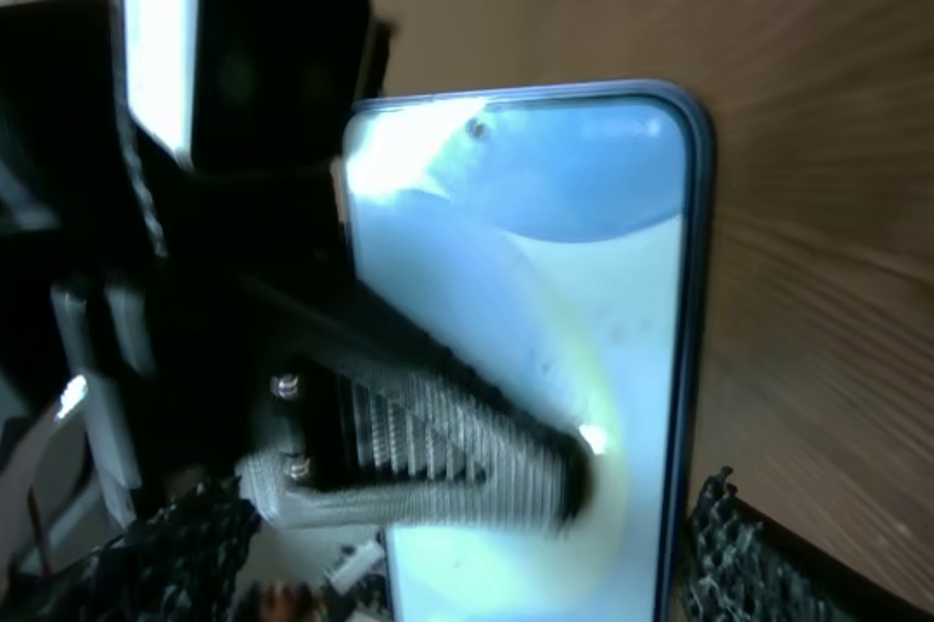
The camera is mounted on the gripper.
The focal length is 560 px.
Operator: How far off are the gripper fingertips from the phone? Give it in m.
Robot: ~0.052 m
